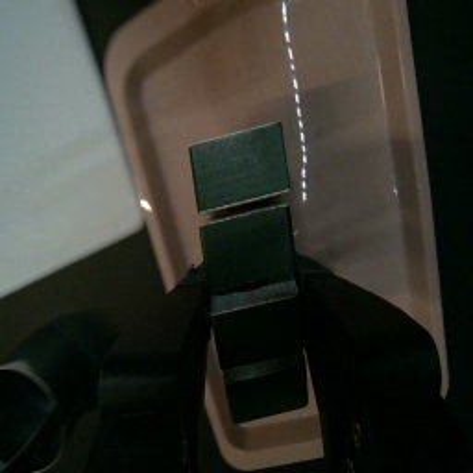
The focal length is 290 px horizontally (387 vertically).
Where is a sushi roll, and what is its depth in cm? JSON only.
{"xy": [241, 176], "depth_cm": 9.8}
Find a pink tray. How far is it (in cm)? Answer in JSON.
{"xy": [368, 185], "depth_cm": 17.0}
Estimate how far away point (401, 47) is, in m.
0.15
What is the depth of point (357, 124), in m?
0.16
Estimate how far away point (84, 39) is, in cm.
16.0
